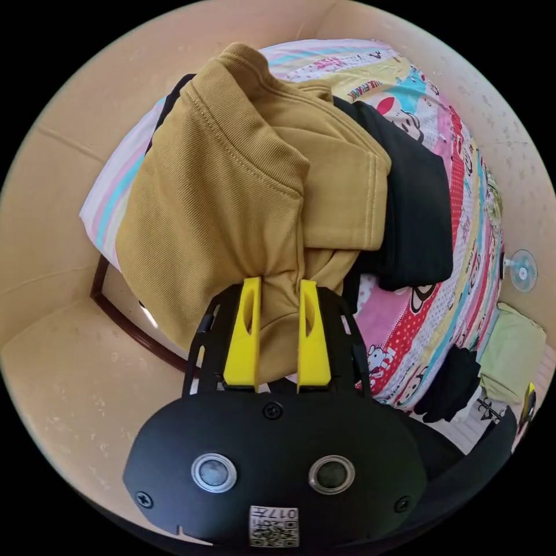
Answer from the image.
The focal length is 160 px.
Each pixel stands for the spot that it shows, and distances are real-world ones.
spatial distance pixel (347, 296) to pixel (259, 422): 189 mm
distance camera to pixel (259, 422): 42 mm
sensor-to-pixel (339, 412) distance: 44 mm
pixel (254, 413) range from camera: 44 mm
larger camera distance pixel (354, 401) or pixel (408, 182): Pixel (408, 182)
